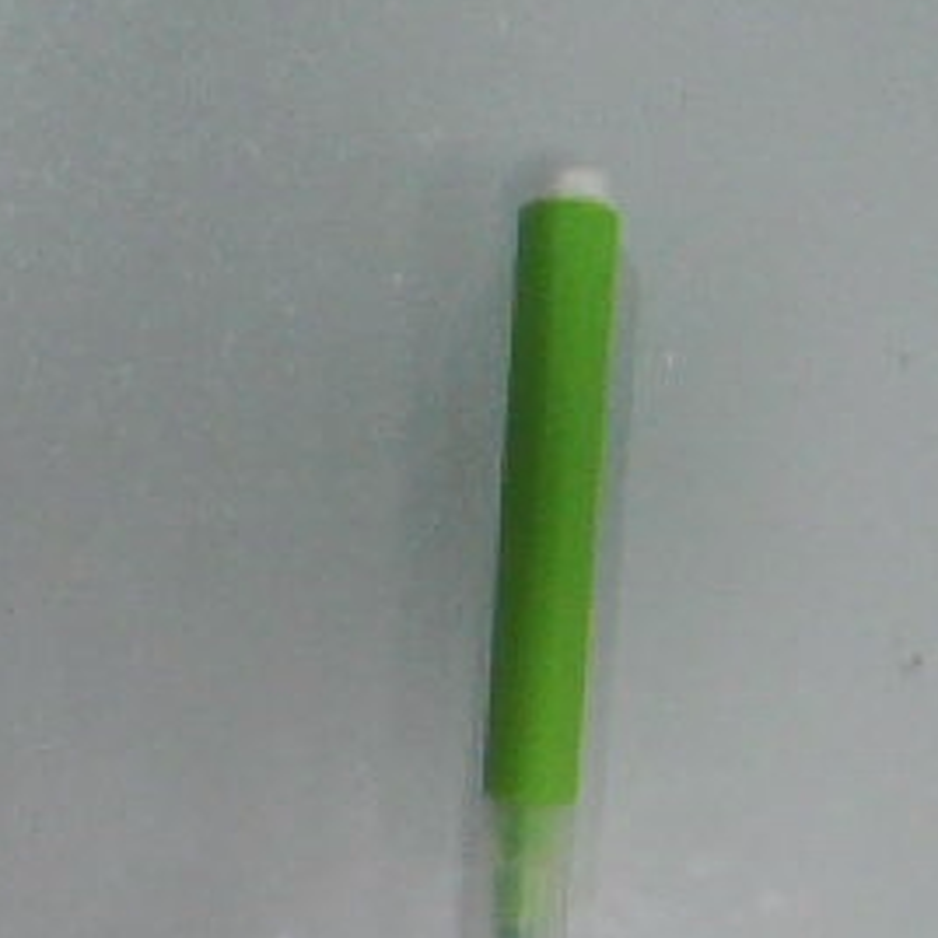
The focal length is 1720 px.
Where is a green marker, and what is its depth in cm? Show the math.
Pixel: (572, 225)
Edges: (497, 563), (594, 569)
Apparent span = √((594 - 497)² + (569 - 563)²) = 97 px
Actual span ≈ 1.5 cm
Distance = focal length × actual span / apparent span = 1720 × 1.5 / 97 = 26.6 cm
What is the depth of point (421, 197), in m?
0.283
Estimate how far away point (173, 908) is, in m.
0.288
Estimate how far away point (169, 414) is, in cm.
28.7
